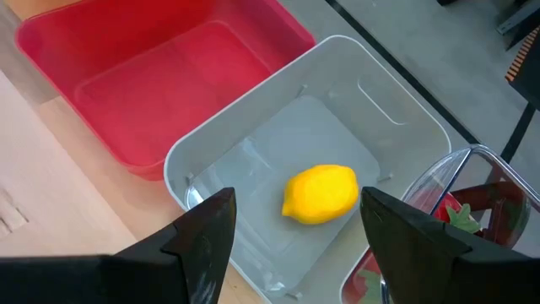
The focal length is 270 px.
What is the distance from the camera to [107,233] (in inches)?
7.88

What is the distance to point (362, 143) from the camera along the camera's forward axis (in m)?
0.290

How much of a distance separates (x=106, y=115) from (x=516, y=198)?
0.366 metres

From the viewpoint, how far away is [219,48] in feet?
0.940

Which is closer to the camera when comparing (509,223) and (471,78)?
(509,223)

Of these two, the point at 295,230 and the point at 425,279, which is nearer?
the point at 425,279

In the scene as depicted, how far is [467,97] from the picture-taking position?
1.709m

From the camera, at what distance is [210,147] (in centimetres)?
20.2

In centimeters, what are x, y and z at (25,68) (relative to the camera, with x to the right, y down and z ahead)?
(-20.6, -7.0, 22.5)

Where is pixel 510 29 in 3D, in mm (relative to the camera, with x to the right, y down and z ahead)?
(1829, -958, 2103)

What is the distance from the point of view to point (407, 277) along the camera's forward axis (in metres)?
0.076

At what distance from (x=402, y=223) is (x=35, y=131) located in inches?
10.31

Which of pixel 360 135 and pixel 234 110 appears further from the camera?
pixel 360 135

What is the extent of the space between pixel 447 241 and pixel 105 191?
22.5 centimetres

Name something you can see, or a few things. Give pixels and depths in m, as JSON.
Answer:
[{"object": "yellow lemon", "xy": [321, 194], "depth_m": 0.214}, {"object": "grey bin", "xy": [252, 144], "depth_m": 0.256}]

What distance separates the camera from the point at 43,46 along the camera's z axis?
183 millimetres

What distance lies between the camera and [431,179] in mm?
186

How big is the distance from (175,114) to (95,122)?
6.4cm
